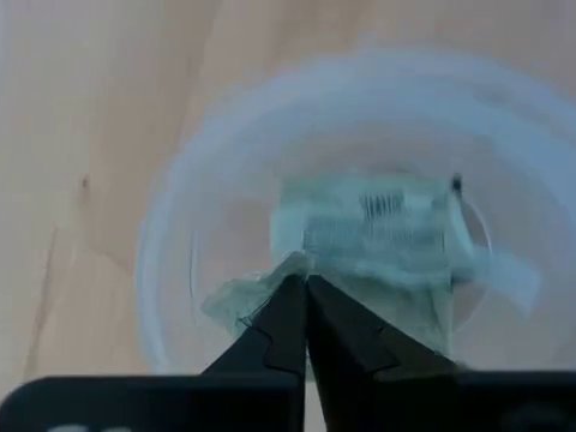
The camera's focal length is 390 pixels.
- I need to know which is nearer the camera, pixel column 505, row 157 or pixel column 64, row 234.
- Pixel column 505, row 157 is nearer the lens.
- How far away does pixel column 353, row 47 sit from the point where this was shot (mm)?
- Roughly 118 millimeters.
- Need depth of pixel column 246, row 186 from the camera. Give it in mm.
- Maybe 135 millimeters.
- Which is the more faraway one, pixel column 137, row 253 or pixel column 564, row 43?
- Pixel column 137, row 253, by depth.
